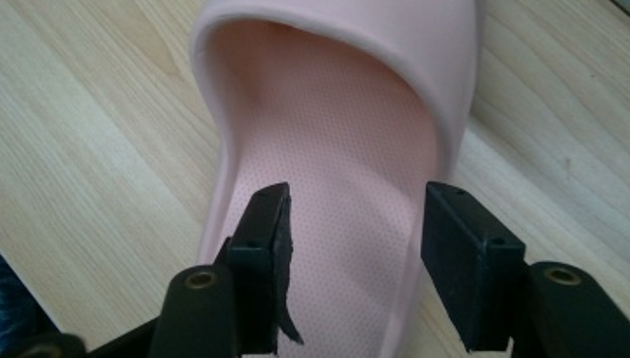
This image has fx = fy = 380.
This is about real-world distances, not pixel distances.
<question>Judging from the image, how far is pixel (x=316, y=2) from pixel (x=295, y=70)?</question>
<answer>My estimate is 66 millimeters.</answer>
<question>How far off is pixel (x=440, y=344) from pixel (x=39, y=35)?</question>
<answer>Around 245 millimeters, point to point.</answer>
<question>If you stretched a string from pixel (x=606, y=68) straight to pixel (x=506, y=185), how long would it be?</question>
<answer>70 millimeters</answer>
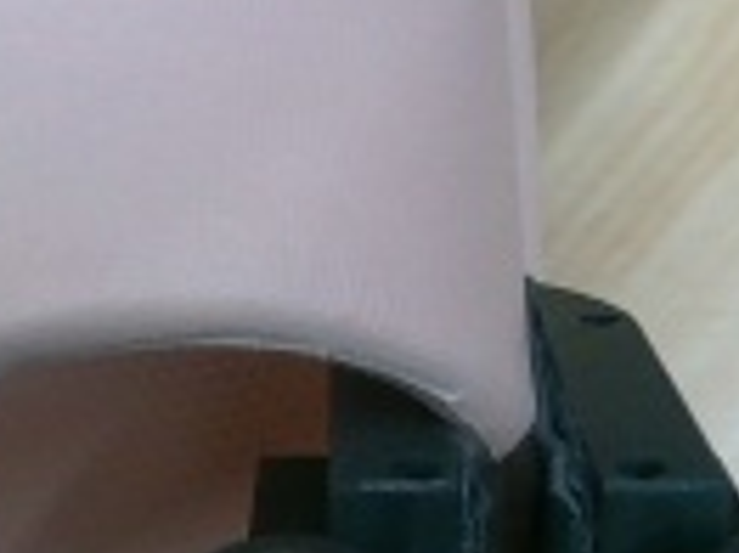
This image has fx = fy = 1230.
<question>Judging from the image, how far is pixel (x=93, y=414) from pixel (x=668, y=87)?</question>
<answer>My estimate is 103 millimeters.</answer>
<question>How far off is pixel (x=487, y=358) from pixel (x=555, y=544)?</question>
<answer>Around 17 millimeters, point to point.</answer>
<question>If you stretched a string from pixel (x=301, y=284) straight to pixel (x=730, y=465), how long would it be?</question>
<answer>110 millimeters</answer>
